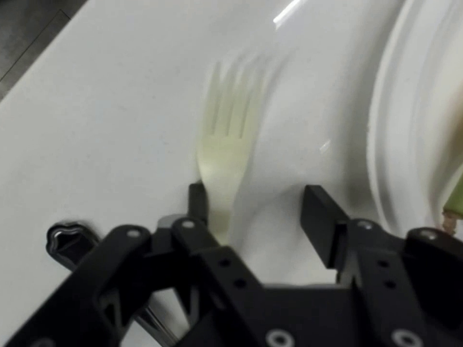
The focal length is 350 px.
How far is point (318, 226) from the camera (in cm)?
15.2
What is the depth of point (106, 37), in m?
0.146
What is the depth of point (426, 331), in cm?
7.2
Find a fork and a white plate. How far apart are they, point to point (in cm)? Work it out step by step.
Fork: at (234, 99), depth ≈ 15.7 cm
White plate: at (414, 157), depth ≈ 15.3 cm
Gap in the image plane ≈ 8.2 cm
Depth gap = 15.7 - 15.3 = 0.4 cm
Straight-line distance = sqrt(gap in the image plane^2 + depth gap^2) = sqrt(8.2^2 + 0.4^2) = 8.2 cm
